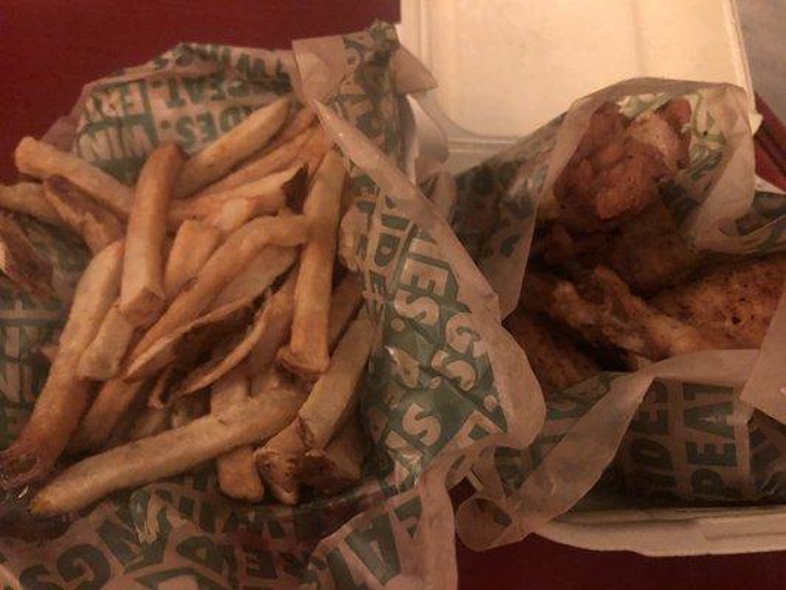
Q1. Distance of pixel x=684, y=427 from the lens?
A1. 43.1 centimeters

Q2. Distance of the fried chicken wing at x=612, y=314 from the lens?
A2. 44.1 centimeters

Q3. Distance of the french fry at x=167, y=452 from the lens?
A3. 41.0 centimeters

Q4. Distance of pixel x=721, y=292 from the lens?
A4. 44.7 centimeters

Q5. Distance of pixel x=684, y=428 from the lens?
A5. 43.1 centimeters

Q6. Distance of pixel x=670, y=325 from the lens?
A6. 43.6 centimeters

